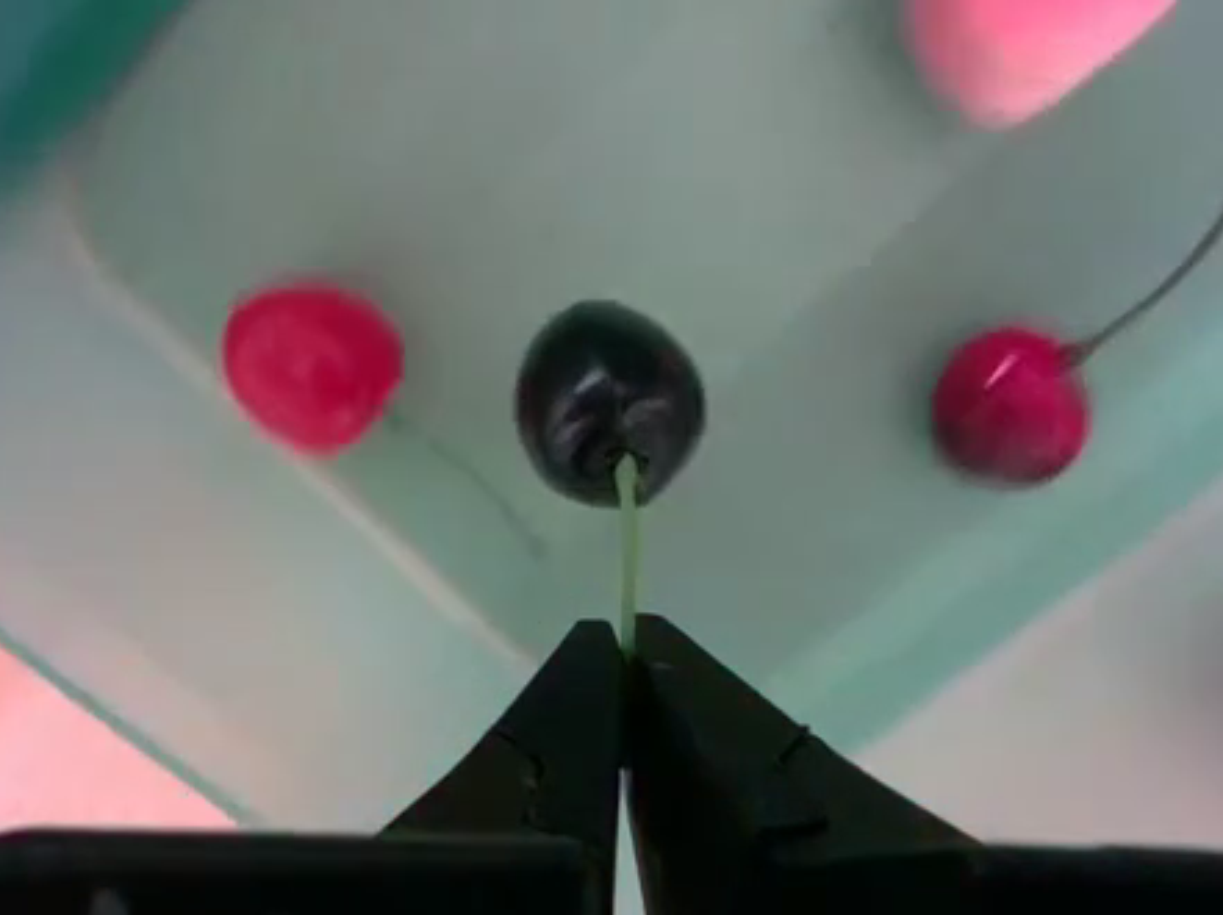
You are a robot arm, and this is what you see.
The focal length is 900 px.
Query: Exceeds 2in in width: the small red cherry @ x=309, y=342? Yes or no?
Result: no
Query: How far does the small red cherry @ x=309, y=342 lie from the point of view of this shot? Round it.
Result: The distance from the camera to the small red cherry @ x=309, y=342 is 0.12m.
